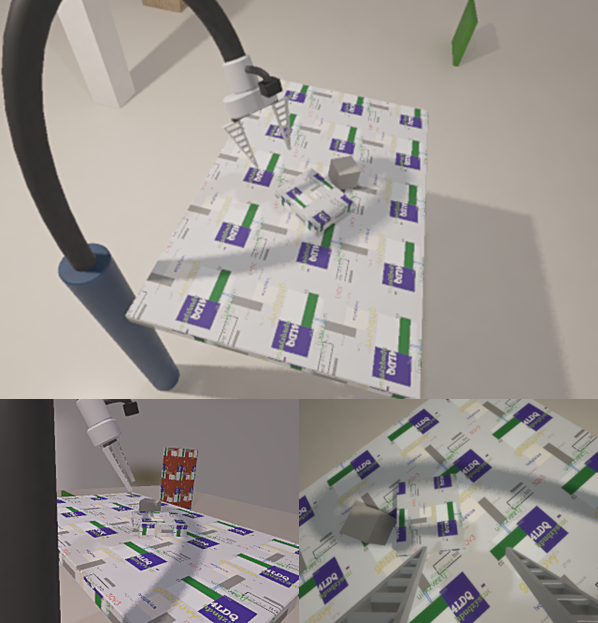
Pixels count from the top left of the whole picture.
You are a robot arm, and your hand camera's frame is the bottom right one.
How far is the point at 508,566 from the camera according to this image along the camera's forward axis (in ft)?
0.791

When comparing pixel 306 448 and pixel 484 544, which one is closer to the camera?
pixel 484 544

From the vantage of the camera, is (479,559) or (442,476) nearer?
(479,559)

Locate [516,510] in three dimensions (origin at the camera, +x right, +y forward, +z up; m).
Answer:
(0.122, 0.267, 0.001)

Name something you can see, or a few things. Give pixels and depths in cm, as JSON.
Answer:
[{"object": "box", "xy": [429, 515], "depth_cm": 25.2}, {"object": "block", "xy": [368, 525], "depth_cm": 23.7}]

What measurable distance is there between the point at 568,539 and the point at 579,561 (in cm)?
3.4

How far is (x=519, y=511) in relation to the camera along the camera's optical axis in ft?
0.870

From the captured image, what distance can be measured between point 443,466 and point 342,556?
26.7 centimetres

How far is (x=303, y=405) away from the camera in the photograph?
66.20 inches

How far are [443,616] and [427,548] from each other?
108mm

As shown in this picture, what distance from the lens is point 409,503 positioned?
0.264 m

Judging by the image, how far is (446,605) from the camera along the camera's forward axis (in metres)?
0.236

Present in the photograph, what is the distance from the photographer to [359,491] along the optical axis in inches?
12.75

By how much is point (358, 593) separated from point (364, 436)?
61.75 inches

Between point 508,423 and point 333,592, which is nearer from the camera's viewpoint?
point 333,592

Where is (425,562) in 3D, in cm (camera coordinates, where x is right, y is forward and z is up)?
(-3.9, 26.0, -9.0)

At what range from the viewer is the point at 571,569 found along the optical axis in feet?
0.750

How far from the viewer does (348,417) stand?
1.519 m
